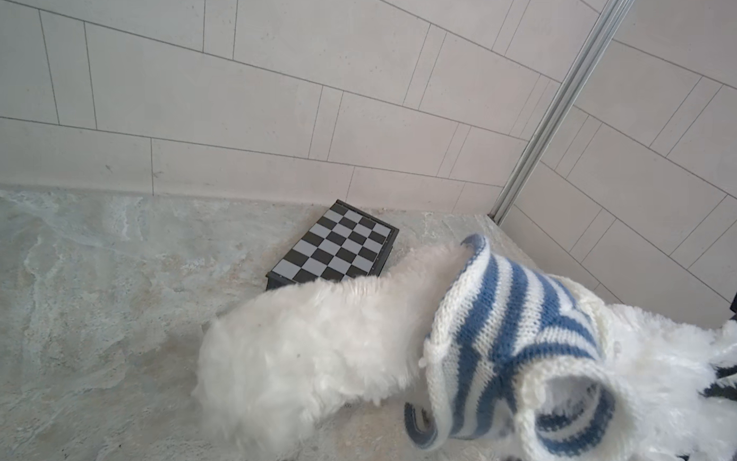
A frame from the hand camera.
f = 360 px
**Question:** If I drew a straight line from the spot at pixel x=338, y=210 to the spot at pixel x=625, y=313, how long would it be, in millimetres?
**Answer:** I'd say 496 millimetres.

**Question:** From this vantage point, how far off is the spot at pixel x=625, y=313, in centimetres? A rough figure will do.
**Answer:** About 19 centimetres.

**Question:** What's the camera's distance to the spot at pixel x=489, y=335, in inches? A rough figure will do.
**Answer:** Roughly 6 inches from the viewpoint.

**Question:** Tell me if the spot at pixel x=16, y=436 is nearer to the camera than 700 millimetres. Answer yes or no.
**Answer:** Yes

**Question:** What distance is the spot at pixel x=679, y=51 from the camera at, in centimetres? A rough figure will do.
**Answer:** That's 66 centimetres.

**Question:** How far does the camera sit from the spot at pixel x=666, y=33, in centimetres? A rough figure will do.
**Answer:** It's roughly 68 centimetres from the lens.

